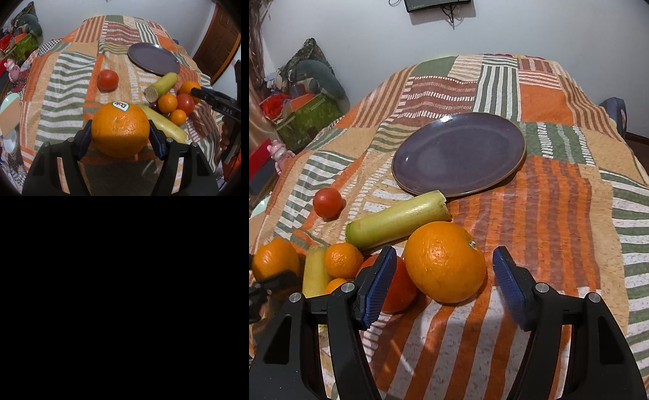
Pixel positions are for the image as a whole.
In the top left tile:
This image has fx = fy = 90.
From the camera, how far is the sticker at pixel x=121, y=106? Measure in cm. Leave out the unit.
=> 9.7
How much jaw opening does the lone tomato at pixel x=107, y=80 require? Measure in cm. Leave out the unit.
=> 4.4
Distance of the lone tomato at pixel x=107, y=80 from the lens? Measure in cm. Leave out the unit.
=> 17.7
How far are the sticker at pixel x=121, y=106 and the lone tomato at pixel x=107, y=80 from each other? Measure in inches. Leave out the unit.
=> 3.7
